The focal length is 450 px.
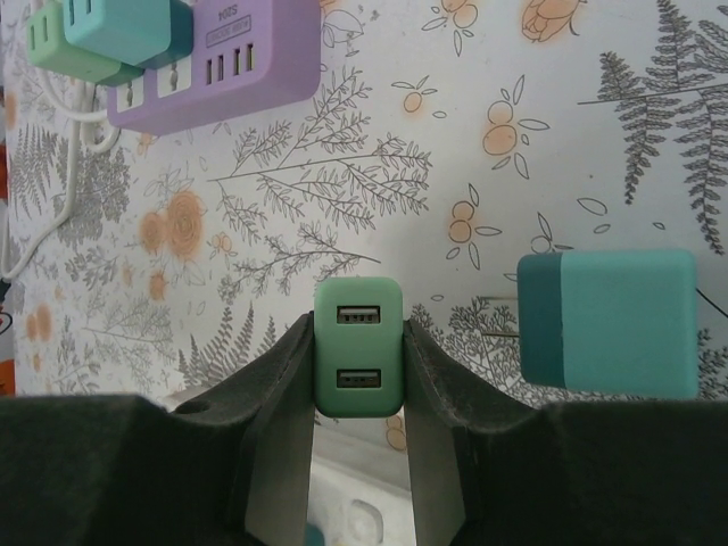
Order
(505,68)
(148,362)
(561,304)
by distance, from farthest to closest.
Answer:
(148,362) → (505,68) → (561,304)

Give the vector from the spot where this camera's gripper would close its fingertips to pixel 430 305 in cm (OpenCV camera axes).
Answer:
(2.8, -0.5, 3.7)

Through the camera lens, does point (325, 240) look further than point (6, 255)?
No

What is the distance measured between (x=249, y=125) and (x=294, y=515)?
21.5 cm

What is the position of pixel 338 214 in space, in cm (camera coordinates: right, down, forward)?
(-1.3, -2.7, 21.4)

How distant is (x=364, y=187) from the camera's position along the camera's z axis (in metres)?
0.20

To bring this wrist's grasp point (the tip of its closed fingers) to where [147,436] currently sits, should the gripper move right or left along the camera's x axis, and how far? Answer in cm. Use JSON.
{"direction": "left", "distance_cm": 1.6}

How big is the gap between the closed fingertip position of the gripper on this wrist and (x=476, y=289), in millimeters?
52

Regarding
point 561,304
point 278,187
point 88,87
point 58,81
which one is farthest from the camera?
point 58,81

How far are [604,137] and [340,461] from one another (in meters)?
0.16

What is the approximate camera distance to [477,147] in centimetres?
17.1

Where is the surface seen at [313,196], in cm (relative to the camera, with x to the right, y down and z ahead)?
(-2.6, -3.7, 22.4)

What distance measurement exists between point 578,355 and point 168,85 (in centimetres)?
23.9

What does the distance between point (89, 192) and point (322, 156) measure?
270 millimetres

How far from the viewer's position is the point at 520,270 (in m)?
0.14

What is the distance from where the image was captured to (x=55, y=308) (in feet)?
1.44

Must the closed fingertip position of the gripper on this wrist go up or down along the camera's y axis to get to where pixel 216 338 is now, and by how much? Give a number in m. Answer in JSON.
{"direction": "down", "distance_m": 0.023}

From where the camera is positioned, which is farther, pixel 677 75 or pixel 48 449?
pixel 677 75

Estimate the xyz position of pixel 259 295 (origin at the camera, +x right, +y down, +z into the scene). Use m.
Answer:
(-0.060, 0.013, 0.251)

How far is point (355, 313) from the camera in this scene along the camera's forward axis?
0.13m

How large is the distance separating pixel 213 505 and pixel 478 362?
0.455 ft

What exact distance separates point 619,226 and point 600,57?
5.6 cm

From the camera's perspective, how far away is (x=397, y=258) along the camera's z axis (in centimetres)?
19.5

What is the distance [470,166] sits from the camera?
17.3 centimetres

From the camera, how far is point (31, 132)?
45.7cm

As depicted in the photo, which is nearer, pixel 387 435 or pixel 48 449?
pixel 48 449

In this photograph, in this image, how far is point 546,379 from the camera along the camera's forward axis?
13.4cm
